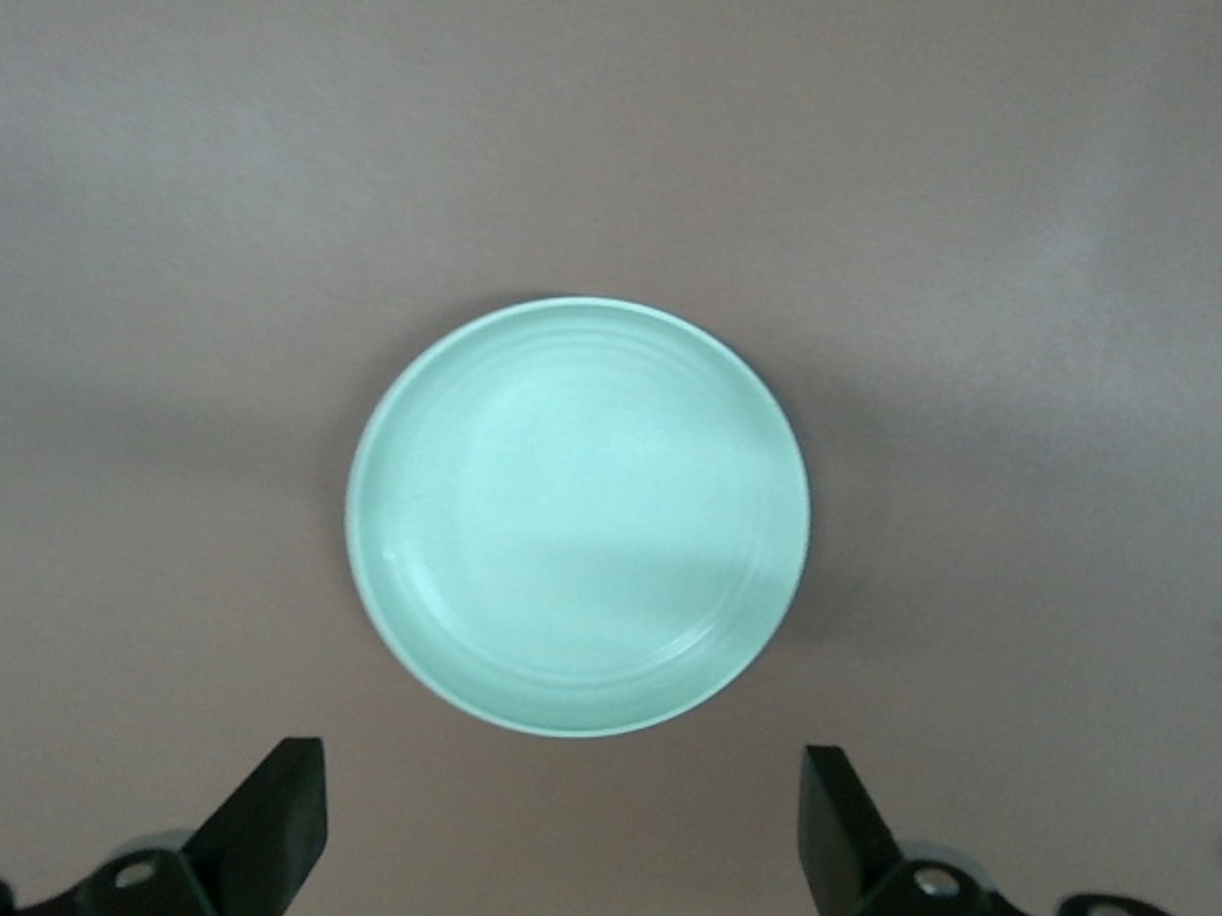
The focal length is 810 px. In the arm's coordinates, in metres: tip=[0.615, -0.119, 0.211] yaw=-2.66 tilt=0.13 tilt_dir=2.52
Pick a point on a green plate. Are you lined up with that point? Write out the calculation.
Green plate: at (577, 517)
Going straight down, the gripper lands at: (563, 520)
Offset right in the image ~ 0.006 m
Offset up in the image ~ 0.001 m
Image right, in the arm's axes = (cos(yaw), sin(yaw)) = (cos(-2.66), sin(-2.66)) = (-0.886, -0.463)
Image up, in the arm's axes = (-sin(yaw), cos(yaw)) = (0.463, -0.886)
Move = offset right * image right + offset up * image up = 0.006 * (-0.886, -0.463) + 0.001 * (0.463, -0.886) = (-0.005, -0.004) m
Target = tip + move = (0.615, -0.119) + (-0.005, -0.004) = (0.610, -0.123) m
Distance to move = sqrt((-0.005)**2 + (-0.004)**2) = 0.006 m
Lined up (within 0.02 m)? 0.006 < 0.02, so yes
